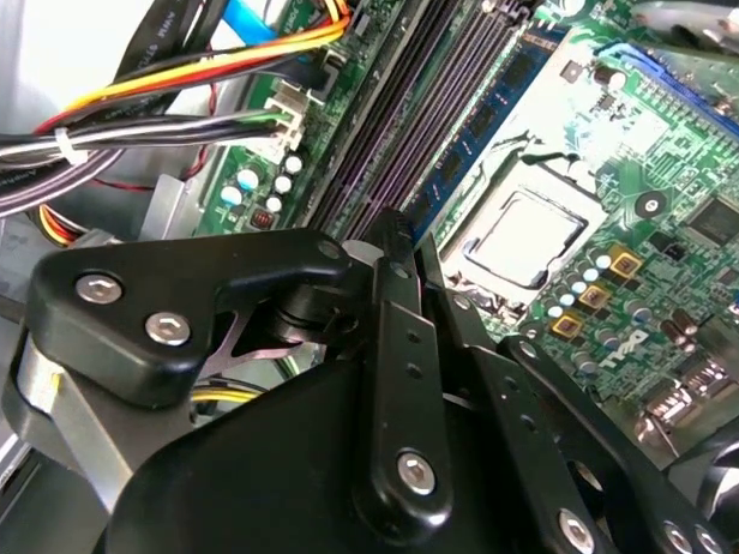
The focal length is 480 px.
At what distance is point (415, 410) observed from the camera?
78 millimetres

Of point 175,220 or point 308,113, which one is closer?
point 308,113

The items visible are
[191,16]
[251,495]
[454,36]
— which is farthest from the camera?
[454,36]

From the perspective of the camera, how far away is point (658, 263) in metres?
0.20

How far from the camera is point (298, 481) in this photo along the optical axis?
0.215ft

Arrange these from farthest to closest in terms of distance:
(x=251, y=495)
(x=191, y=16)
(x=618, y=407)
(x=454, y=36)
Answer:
1. (x=618, y=407)
2. (x=454, y=36)
3. (x=191, y=16)
4. (x=251, y=495)

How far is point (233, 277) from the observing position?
91mm

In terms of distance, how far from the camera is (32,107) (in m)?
0.19

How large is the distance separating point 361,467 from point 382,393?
13 millimetres

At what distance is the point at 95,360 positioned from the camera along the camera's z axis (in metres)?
0.07

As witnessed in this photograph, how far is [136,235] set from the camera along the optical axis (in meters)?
0.21

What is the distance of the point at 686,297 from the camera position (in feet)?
0.70

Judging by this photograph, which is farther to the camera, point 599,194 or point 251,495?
point 599,194

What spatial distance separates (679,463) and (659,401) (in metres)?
0.05

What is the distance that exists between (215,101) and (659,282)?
0.645 ft

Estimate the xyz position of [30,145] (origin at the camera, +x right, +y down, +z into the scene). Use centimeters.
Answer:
(-8.6, -3.3, 11.8)

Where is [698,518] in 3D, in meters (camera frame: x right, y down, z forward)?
(0.063, 0.046, 0.090)

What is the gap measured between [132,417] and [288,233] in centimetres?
5.6

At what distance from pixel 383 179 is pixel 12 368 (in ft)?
0.43

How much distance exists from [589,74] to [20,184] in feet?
0.59

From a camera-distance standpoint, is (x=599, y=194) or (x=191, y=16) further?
(x=599, y=194)

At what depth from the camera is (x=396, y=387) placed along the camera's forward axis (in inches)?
3.17

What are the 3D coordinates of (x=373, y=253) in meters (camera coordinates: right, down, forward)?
(0.001, -0.007, 0.134)
